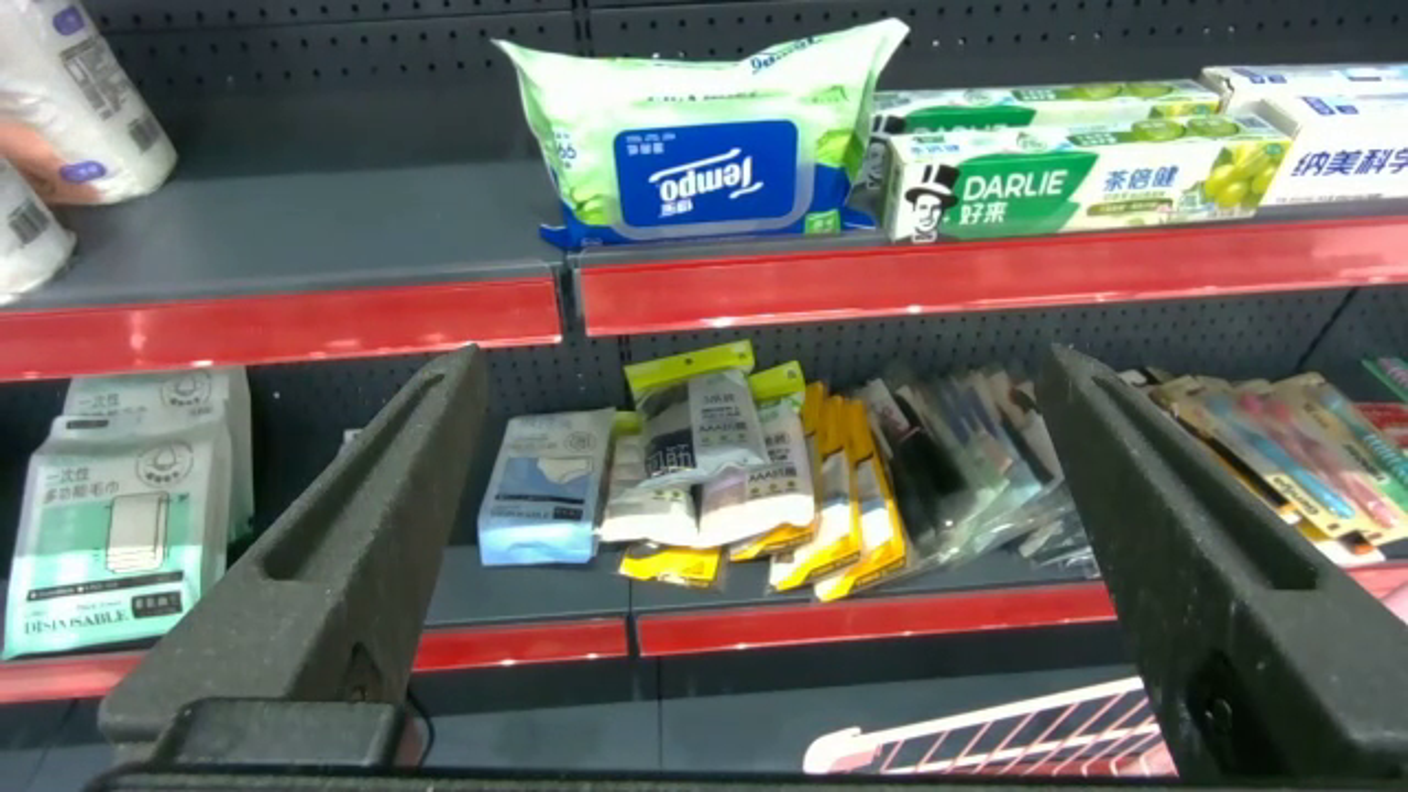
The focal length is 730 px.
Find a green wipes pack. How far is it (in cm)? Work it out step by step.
Location: (696, 150)
Edge pixels: (539, 145), (868, 126)
Size in the image = √((868 - 539)² + (145 - 126)²) = 330 px
Actual size ≈ 17.0 cm
Depth = focal length · actual size / size in the image = 730 · 17.0 / 330 = 37.6 cm
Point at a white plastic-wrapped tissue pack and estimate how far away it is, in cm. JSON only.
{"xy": [84, 144], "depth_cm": 46.7}
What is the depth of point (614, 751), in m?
1.042
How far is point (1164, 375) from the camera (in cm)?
96.6
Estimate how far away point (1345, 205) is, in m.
0.443
